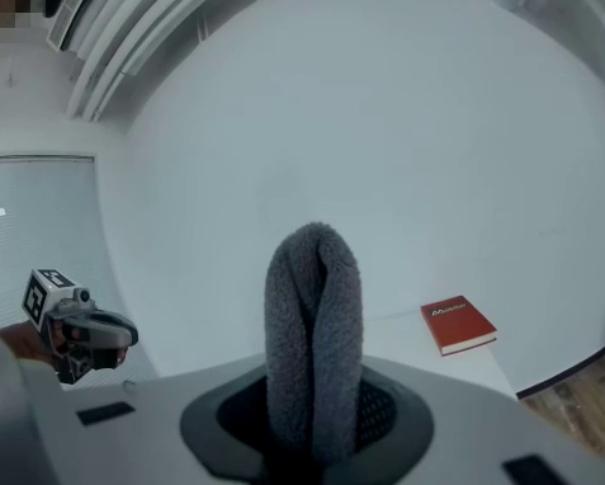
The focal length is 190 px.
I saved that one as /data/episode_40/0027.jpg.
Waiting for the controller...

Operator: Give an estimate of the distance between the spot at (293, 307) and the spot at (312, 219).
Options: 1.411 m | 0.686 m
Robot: 0.686 m
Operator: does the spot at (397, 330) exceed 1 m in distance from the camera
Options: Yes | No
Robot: No
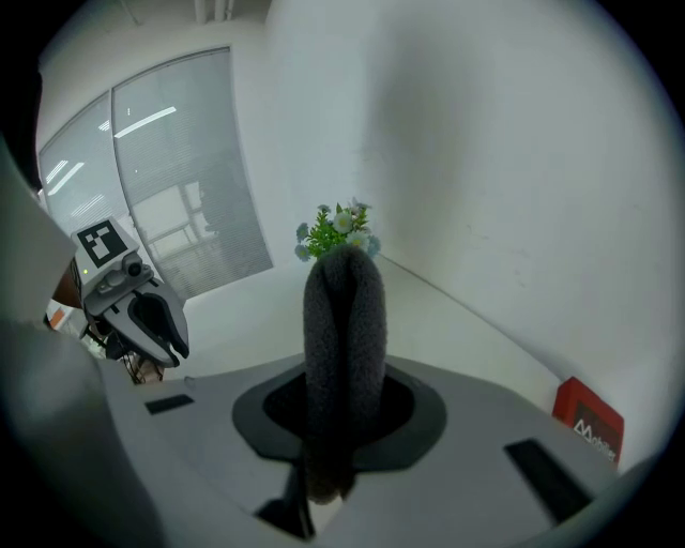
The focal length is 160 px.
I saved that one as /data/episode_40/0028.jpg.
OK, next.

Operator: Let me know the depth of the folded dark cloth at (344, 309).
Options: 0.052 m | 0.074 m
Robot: 0.074 m
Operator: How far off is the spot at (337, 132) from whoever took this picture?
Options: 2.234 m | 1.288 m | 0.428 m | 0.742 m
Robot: 0.428 m
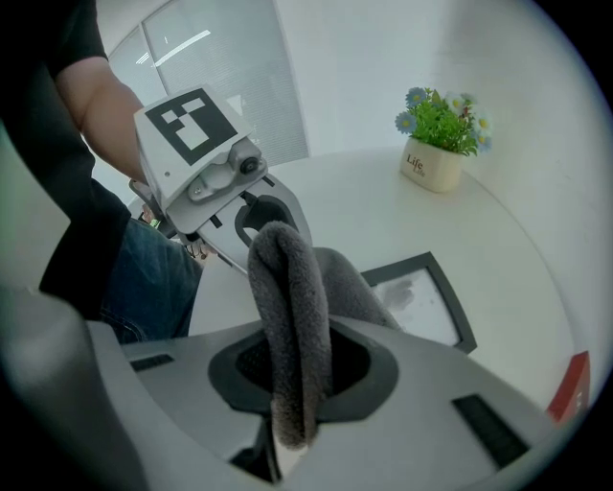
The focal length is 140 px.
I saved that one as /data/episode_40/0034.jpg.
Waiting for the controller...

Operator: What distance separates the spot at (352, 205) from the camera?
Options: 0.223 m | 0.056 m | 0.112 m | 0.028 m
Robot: 0.223 m
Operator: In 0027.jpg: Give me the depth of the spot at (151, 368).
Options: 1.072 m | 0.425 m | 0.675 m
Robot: 1.072 m
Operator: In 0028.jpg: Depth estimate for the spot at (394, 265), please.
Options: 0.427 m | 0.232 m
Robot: 0.427 m
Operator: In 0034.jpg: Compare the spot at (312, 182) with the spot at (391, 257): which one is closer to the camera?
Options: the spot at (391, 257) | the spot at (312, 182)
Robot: the spot at (391, 257)
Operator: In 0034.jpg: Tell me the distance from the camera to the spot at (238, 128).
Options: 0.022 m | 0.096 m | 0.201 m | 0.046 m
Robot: 0.096 m
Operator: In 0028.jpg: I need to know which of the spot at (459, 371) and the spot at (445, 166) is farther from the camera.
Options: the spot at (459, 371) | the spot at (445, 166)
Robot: the spot at (445, 166)
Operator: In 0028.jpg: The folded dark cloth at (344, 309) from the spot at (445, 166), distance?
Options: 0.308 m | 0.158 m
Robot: 0.308 m
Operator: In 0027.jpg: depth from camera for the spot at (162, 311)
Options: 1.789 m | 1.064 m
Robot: 1.064 m
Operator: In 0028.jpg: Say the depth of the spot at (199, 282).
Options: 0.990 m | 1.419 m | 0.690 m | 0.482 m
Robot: 1.419 m
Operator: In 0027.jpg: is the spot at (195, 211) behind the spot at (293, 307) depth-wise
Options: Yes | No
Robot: Yes
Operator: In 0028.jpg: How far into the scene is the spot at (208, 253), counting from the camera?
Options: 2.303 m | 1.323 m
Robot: 1.323 m
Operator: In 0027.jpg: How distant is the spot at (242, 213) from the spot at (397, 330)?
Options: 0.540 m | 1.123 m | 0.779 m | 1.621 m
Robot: 0.779 m
